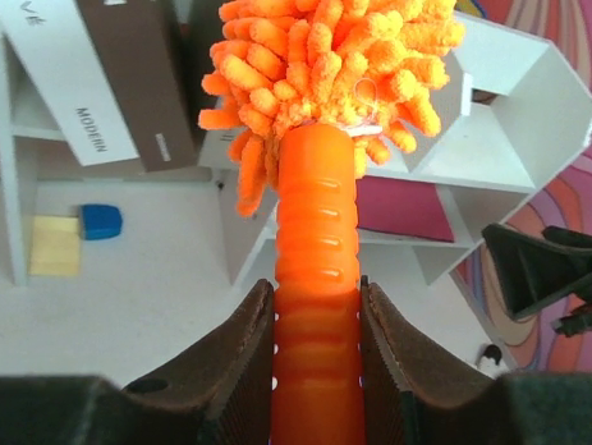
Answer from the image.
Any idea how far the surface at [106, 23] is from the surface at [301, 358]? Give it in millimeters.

~251 millimeters.

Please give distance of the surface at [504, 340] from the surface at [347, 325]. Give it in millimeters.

~801 millimeters.

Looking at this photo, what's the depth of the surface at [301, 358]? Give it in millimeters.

~124 millimeters.

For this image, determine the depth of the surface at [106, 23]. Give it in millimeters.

~294 millimeters.

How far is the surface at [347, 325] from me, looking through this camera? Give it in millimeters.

~129 millimeters.

